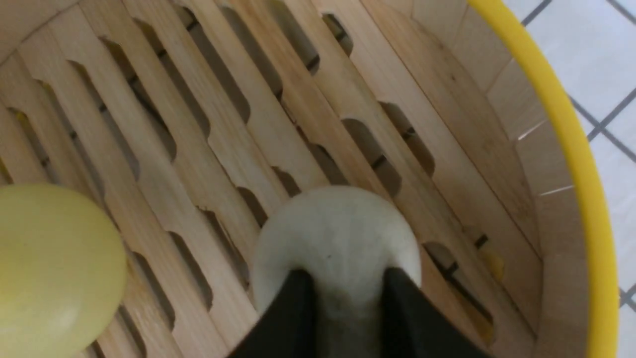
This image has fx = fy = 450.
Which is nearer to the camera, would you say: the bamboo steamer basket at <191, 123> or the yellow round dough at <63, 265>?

yellow round dough

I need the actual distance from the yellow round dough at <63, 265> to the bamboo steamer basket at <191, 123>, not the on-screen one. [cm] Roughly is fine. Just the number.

6

